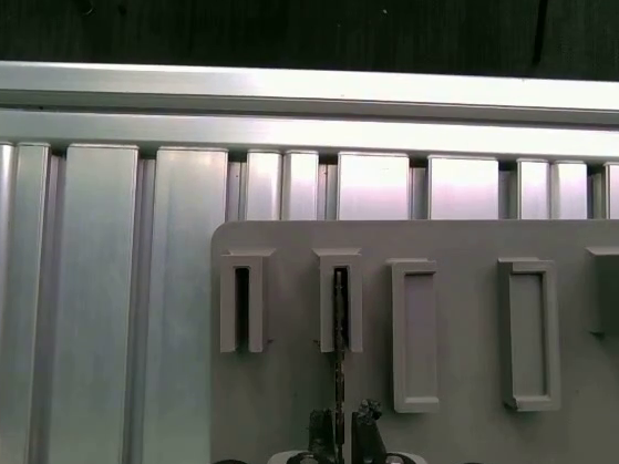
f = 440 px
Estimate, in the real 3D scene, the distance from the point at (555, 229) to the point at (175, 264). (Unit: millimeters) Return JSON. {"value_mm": 162}
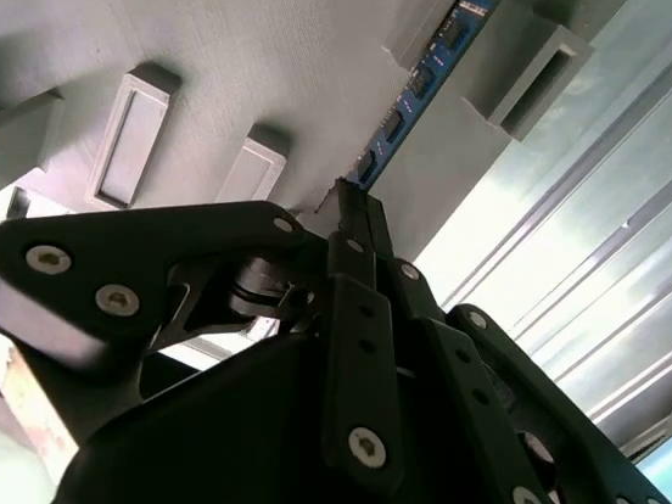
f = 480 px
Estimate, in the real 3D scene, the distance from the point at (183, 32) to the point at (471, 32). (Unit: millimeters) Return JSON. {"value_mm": 98}
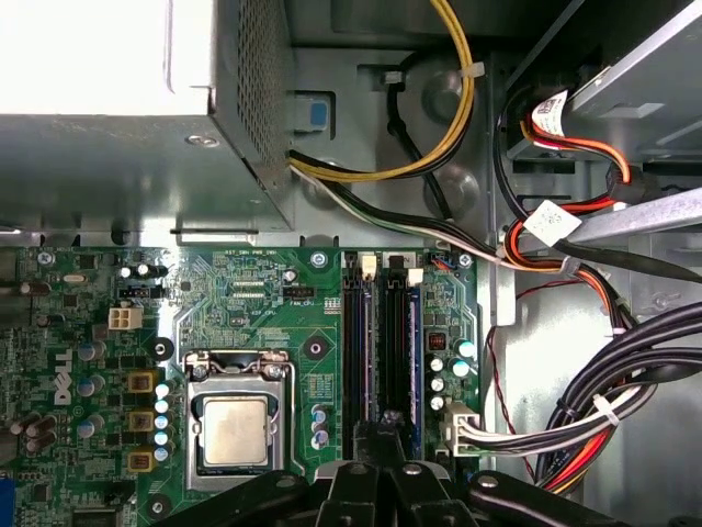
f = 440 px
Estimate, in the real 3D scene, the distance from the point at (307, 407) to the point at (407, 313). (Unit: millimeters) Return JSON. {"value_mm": 67}
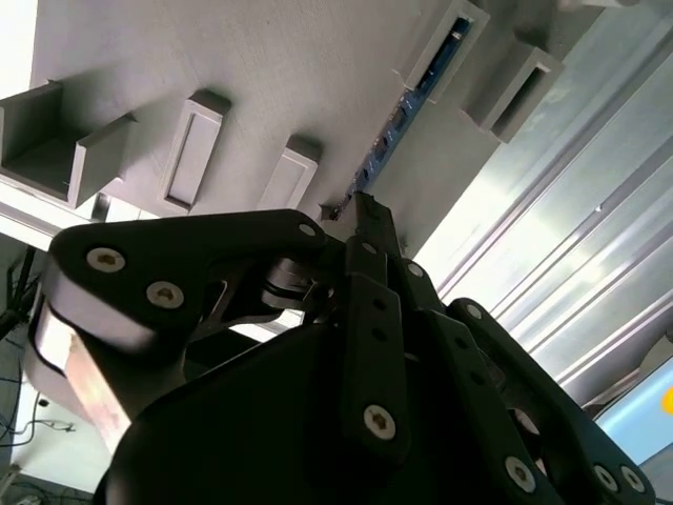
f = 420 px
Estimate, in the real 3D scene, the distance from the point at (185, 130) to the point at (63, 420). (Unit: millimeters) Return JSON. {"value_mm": 1831}
